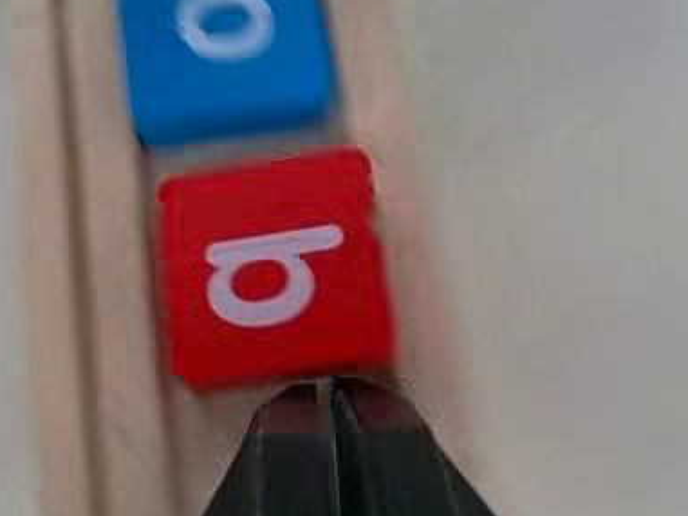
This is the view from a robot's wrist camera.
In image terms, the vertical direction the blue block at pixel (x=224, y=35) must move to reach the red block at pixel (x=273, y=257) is down.
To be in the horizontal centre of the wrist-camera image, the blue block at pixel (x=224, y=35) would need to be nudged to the right.
